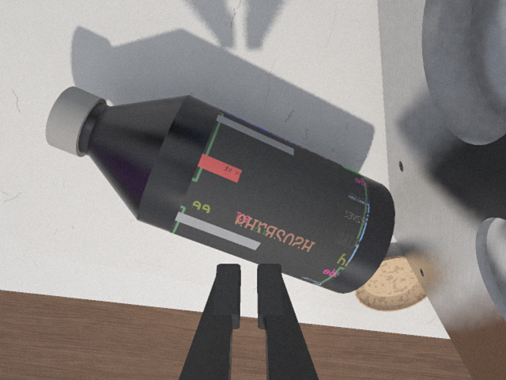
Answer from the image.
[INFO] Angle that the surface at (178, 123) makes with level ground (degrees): 59
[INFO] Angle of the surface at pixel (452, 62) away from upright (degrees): 66
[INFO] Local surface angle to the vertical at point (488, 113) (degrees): 19
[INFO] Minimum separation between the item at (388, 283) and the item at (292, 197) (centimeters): 5
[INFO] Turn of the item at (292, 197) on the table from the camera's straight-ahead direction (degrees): 67
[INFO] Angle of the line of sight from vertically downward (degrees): 32
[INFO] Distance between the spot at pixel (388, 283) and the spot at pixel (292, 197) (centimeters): 16
